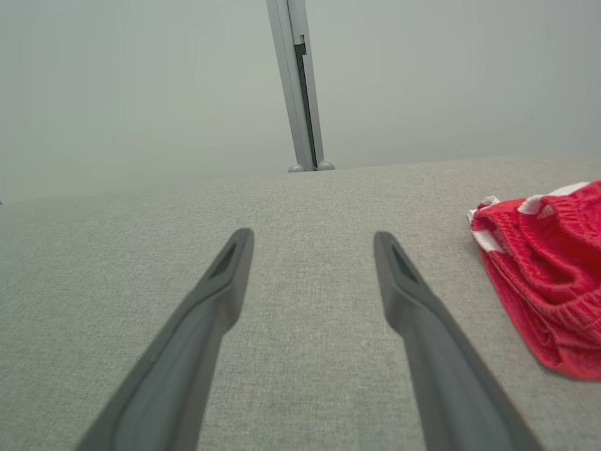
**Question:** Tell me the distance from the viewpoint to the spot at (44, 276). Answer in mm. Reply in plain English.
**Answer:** Relative to the camera, the spot at (44, 276) sits at a depth of 293 millimeters.

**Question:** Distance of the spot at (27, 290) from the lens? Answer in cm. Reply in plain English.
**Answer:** The camera sees the spot at (27, 290) at a depth of 28.1 centimeters.

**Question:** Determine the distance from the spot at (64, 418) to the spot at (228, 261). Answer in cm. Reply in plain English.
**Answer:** The vector from the spot at (64, 418) to the spot at (228, 261) has a length of 17.9 centimeters.

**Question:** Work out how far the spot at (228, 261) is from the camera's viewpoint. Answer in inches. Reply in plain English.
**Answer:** The estimated depth of the spot at (228, 261) from the camera is 3.6 inches.

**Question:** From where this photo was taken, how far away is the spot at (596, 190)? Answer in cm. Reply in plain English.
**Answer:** The spot at (596, 190) is at a depth of 18.6 centimeters.

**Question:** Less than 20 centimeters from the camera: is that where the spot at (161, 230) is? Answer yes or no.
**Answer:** no

